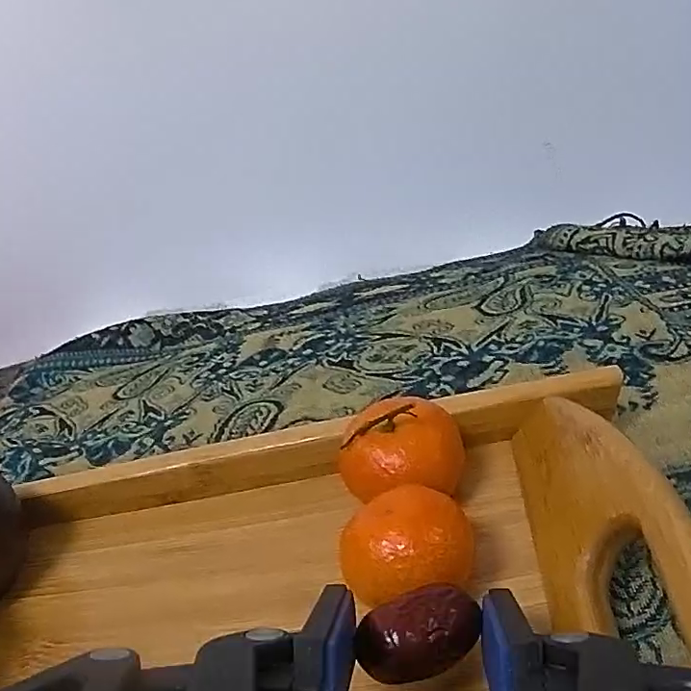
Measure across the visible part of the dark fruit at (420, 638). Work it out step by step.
Real size ≈ 1.7 cm
Edges: (401, 596), (436, 674)
Apparent size = √((436 − 401)² + (674 − 596)²) = 85 px
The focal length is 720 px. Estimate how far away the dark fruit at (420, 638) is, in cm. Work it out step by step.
Depth = focal length × real size ÷ apparent size = 720 × 1.7 ÷ 85 = 14.4 cm
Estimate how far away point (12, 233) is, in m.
0.569
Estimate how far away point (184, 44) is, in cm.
49.5
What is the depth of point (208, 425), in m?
0.337
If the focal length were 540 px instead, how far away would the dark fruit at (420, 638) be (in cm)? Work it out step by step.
Depth = focal length × real size ÷ apparent size = 540 × 1.7 ÷ 85 = 10.8 cm
